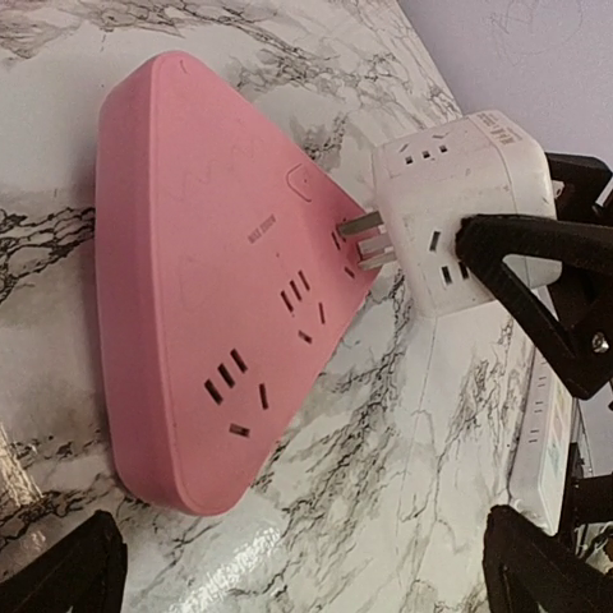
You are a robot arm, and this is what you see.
<question>If the camera image were flipped horizontally, on which side of the pink socket located at (215, 268) would the plug located at (464, 210) appear, right or left?
A: right B: left</question>
<answer>B: left</answer>
<question>For the plug located at (464, 210) to come early in a sideways sweep across the picture, which side should the sweep start on, left or right?
A: left B: right</question>
<answer>B: right</answer>
